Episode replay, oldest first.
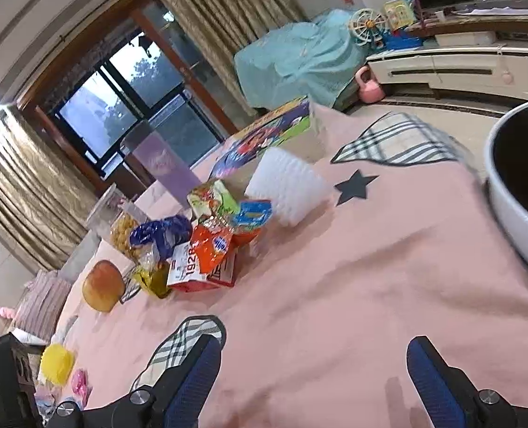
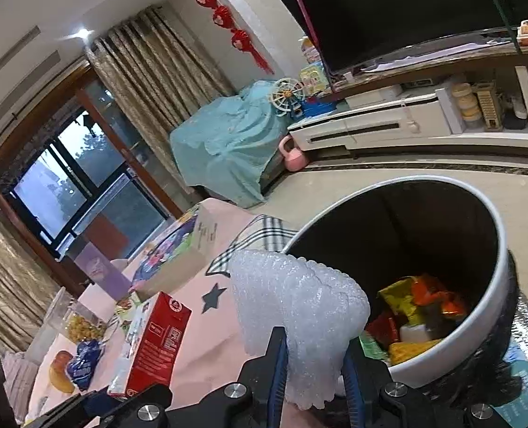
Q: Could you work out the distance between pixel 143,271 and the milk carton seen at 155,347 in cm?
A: 38.2
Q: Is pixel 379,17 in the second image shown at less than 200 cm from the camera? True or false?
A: True.
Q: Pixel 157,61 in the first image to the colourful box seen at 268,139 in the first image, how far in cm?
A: 385.9
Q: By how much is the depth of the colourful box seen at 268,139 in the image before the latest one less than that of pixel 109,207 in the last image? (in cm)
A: 335.8
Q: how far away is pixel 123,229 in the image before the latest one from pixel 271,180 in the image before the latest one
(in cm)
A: 39.3
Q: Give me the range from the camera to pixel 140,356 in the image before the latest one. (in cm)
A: 29.1
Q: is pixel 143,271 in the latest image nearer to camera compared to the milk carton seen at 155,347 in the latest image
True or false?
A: False.
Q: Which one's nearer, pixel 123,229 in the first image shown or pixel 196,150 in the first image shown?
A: pixel 123,229 in the first image shown
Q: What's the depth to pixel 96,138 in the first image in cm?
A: 352.3
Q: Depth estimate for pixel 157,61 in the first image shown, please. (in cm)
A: 335.0
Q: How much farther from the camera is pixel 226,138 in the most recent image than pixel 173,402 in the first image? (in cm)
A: 202.7
